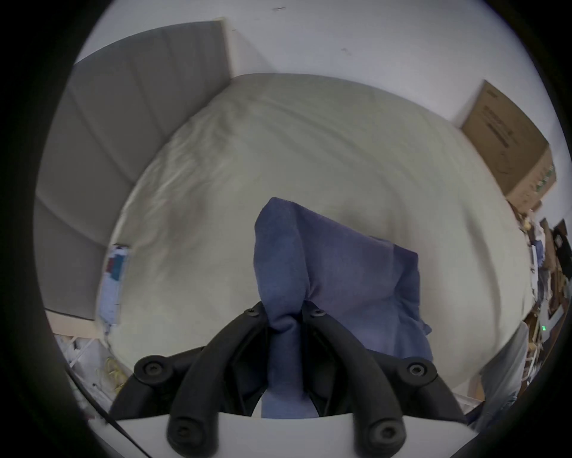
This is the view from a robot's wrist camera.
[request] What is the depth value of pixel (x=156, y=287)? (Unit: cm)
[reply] Approximately 20.1cm.
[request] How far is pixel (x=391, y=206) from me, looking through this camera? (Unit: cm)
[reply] Approximately 26.3cm.
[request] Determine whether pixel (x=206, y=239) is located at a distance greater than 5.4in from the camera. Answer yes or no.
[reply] Yes.
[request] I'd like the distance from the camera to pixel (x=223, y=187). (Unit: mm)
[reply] Approximately 277mm.
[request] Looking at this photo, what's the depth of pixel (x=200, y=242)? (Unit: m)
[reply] Approximately 0.234m.
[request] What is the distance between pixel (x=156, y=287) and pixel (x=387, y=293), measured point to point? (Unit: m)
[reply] Approximately 0.334m.
